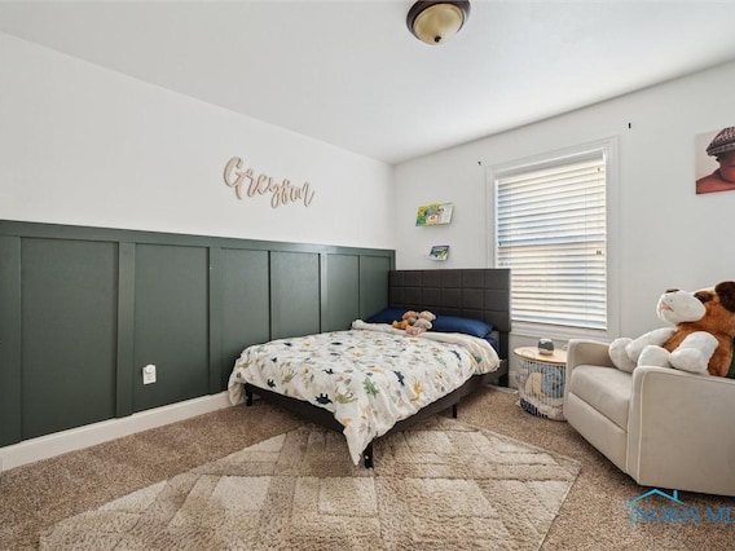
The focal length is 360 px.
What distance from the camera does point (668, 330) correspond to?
223 centimetres

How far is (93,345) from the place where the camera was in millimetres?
2274

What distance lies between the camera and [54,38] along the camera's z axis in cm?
204

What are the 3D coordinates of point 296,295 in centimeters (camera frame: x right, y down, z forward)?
(-70, 20, 349)

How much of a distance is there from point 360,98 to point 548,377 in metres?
2.62

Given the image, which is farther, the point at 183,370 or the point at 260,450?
the point at 183,370

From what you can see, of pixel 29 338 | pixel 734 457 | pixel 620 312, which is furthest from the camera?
pixel 620 312

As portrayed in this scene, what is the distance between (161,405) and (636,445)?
2960 millimetres

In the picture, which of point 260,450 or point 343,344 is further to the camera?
point 343,344

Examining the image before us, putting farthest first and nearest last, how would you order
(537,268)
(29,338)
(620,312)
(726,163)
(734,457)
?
(537,268) > (620,312) > (726,163) > (29,338) > (734,457)

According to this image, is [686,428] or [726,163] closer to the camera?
[686,428]

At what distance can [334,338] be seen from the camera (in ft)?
10.9

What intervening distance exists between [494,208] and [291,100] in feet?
7.38

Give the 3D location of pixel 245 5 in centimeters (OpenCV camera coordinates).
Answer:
(-65, -143, 186)

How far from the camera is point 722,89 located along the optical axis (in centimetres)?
254

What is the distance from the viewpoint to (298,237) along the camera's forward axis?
3.54m

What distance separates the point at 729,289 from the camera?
197cm

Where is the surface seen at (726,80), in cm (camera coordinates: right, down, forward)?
(244, -133, 253)

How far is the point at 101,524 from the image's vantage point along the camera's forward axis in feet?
5.02

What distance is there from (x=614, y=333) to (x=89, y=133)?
4165 mm

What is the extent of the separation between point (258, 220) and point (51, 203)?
1450 millimetres

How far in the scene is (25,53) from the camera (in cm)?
204

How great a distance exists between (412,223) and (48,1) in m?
3.54
